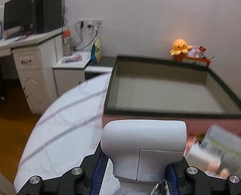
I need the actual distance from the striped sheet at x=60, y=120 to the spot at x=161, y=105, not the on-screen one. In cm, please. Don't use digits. twenty-one centimetres
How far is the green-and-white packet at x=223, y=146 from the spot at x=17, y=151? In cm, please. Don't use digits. one hundred thirty centimetres
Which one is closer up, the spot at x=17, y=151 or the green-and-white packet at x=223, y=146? the green-and-white packet at x=223, y=146
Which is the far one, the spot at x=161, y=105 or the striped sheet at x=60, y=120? the spot at x=161, y=105
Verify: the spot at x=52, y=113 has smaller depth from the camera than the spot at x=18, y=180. no
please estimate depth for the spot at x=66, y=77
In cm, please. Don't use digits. one hundred twenty-two centimetres
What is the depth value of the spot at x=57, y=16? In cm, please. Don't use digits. one hundred fourteen centimetres
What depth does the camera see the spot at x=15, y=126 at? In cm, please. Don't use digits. one hundred thirteen centimetres
